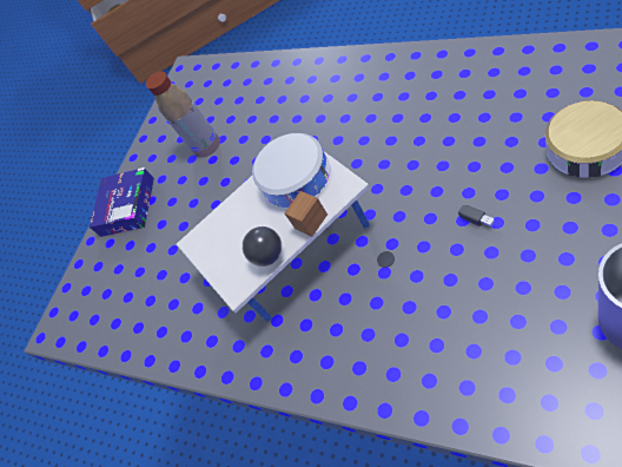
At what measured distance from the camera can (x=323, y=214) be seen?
67.0 centimetres

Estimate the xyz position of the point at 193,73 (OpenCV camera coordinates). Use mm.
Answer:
(-193, -262, 1023)

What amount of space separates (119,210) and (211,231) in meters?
0.211

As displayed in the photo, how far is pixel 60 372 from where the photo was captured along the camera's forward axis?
71.38 inches

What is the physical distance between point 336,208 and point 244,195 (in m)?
0.123

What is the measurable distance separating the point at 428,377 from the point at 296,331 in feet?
0.521

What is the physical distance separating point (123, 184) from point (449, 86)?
1.555ft

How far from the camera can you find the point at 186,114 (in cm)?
84.2

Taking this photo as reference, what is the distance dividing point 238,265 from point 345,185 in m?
0.147

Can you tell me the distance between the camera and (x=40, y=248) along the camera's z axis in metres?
2.128

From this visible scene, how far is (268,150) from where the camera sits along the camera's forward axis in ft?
2.337

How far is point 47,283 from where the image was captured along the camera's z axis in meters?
2.025

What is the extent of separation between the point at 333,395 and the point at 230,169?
0.370 metres

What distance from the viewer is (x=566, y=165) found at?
0.666 meters

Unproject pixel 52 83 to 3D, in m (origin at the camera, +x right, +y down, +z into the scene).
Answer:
(-1.102, -0.640, 2.660)

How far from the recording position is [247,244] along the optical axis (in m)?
0.643

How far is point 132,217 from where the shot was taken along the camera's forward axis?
855 millimetres

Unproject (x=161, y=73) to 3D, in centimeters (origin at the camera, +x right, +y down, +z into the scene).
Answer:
(-19.4, -20.8, 81.3)
